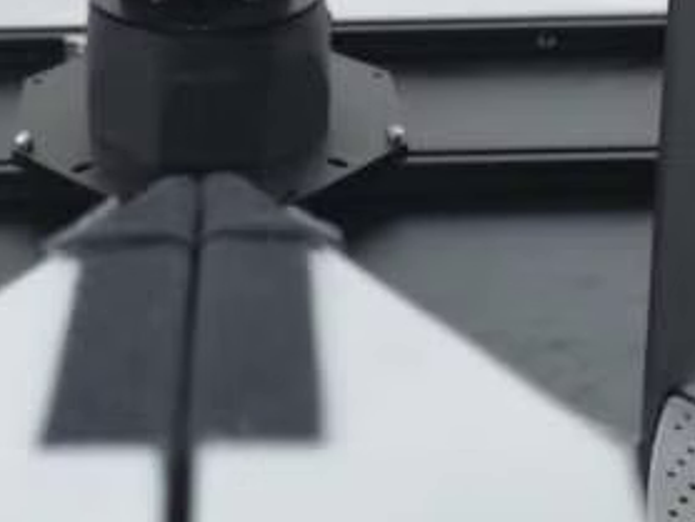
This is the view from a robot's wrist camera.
What distance separates pixel (578, 305) from the camera? Roughly is fine. Tell me briefly.
=> It's about 732mm away.
At what distance from the camera does pixel (591, 323) appear? Roughly is fine. Tell me briefly.
=> I'd estimate 720mm.
Estimate the distance that separates pixel (653, 33) and pixel (516, 323). Roughly is fine. Tell me briefly.
=> Just about 311mm.
What depth does the camera see pixel (546, 238) at? Roughly is fine. Tell me briefly.
=> That's 784mm.
Pixel (516, 323) vs pixel (653, 33): is the first one farther from the camera?
=> No.
what depth is pixel (201, 36) at
Roughly is fine. Tell me briefly.
=> The camera is 736mm from pixel (201, 36).
